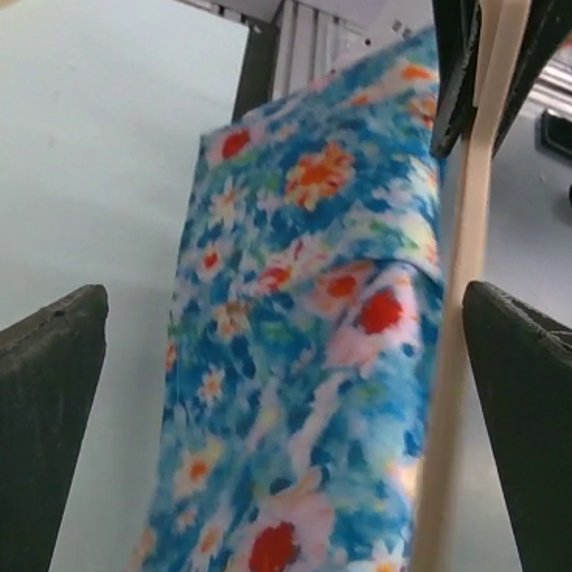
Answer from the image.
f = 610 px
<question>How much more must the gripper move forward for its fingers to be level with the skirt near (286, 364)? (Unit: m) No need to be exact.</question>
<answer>0.05 metres</answer>
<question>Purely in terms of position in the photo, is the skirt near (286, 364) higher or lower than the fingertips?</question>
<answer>lower</answer>
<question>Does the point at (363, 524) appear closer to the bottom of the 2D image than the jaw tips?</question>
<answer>yes</answer>
